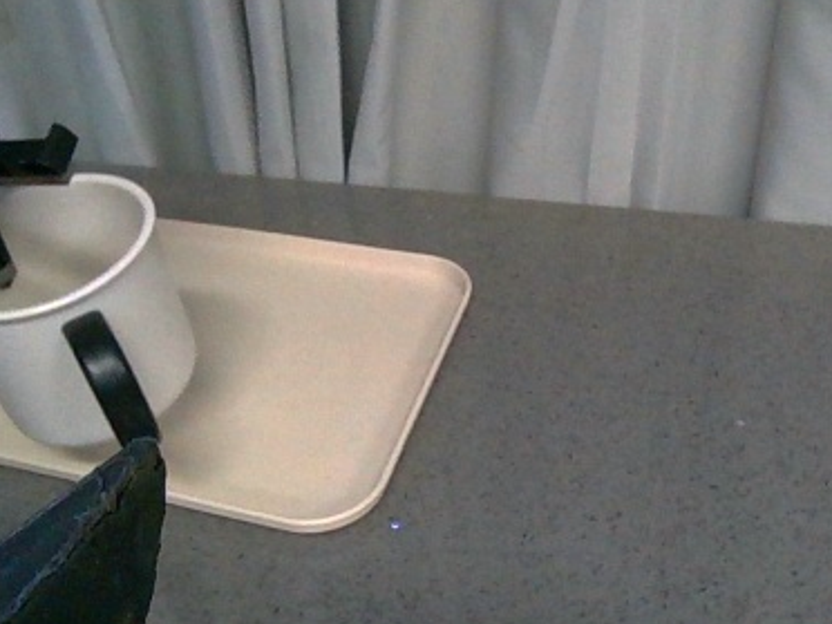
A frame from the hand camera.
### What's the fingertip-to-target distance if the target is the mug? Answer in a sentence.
The distance separating the mug from the fingertips is 32.1 centimetres.

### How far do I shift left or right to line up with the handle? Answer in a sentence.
The TCP must translate sideways to align with the handle, by 14.9 centimetres to the left.

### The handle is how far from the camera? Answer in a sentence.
The handle appears at a camera distance of 35.0 centimetres.

